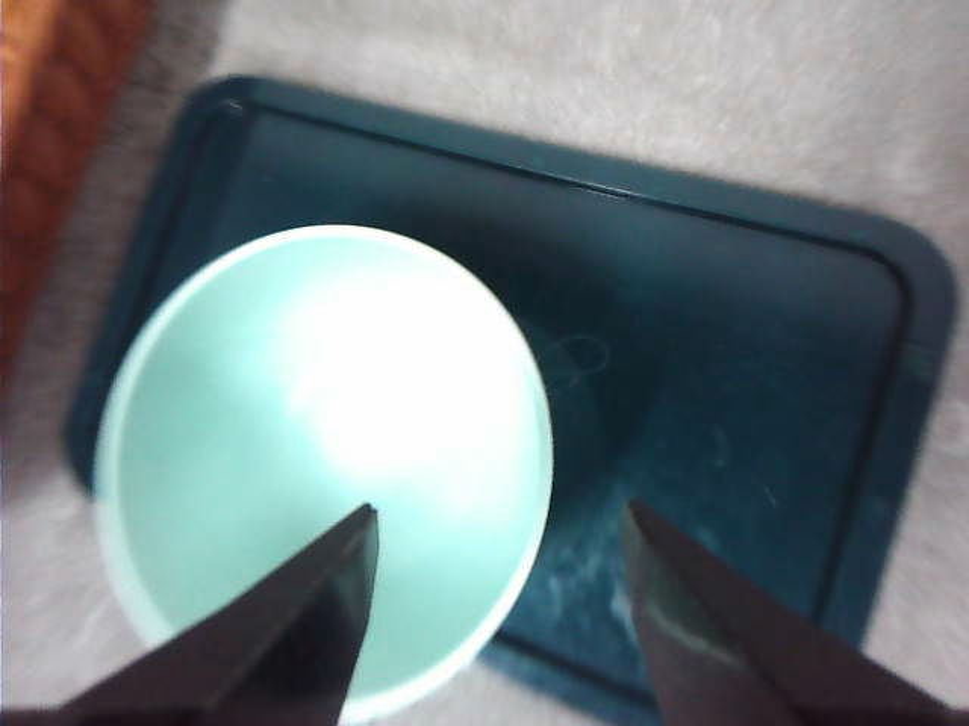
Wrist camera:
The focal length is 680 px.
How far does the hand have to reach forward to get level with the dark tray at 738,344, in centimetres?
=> approx. 9 centimetres
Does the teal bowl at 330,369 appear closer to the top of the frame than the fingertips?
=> yes
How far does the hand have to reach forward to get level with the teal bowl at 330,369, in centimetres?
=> approx. 11 centimetres
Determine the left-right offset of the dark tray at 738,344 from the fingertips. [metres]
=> right by 0.07 metres
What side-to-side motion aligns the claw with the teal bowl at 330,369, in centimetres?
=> left by 6 centimetres
